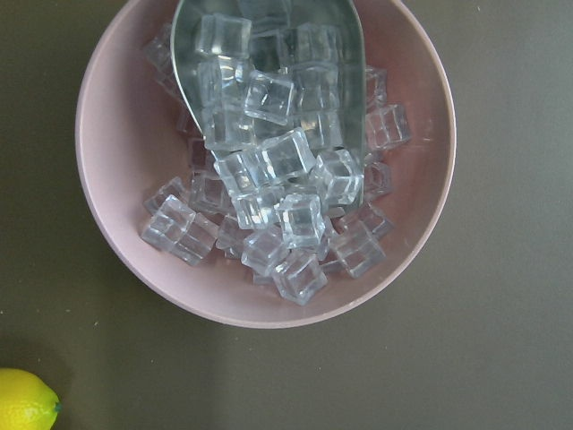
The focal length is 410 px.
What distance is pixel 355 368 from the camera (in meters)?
0.328

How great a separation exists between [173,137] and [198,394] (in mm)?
200

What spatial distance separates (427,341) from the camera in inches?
12.90

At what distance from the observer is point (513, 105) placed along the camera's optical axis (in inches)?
12.40

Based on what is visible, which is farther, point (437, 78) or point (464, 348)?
point (464, 348)

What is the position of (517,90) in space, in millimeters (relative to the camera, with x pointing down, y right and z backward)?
(-94, 175, -314)

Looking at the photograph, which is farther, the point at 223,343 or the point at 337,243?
the point at 223,343

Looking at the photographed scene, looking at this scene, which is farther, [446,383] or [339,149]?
[446,383]

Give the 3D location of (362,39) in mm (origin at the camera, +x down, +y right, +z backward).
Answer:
(-84, 36, -199)

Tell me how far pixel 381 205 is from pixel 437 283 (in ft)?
0.314

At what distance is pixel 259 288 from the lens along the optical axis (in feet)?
0.867

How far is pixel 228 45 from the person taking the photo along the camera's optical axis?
0.222 metres

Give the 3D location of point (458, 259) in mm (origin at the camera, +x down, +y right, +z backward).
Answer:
(36, 134, -323)

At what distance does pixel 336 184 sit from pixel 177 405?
22.7cm

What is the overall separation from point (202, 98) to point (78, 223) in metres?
0.159

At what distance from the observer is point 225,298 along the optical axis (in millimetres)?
247

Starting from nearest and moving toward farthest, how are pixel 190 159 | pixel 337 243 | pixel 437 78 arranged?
pixel 437 78, pixel 337 243, pixel 190 159

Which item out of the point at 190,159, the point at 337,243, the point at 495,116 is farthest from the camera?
the point at 495,116

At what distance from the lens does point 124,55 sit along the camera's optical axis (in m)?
0.228

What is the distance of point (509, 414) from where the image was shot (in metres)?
0.333

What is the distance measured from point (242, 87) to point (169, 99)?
77 mm

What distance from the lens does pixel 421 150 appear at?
250 mm

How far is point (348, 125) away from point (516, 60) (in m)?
0.175
